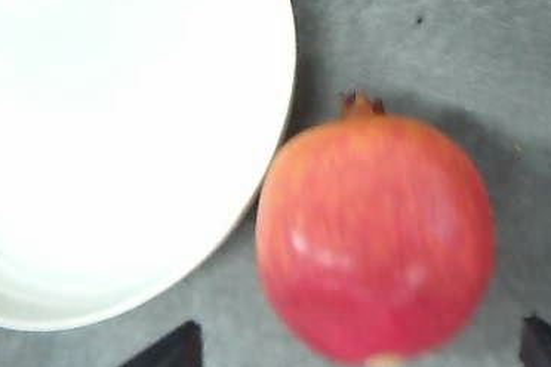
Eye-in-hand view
Does the width of the pomegranate exceed 20 cm? no
In this picture, how far from the camera is the white plate at 88,76? (in centimetres) roughly 30.8 cm
